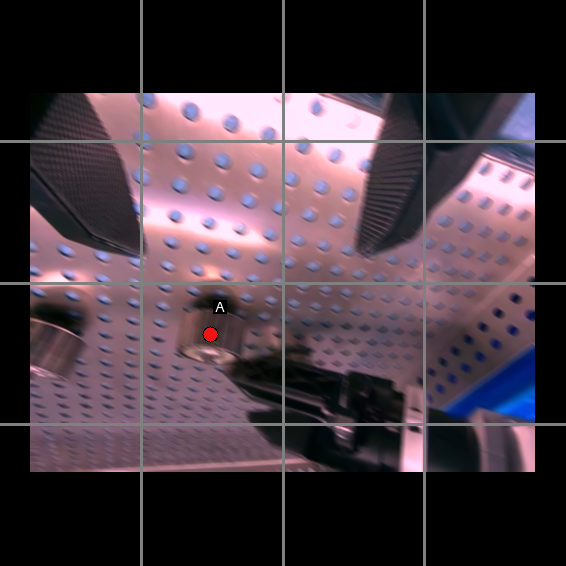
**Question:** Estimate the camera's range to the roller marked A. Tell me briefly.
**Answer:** Close to 176 mm.

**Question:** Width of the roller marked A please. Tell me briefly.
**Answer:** Close to 37 mm.

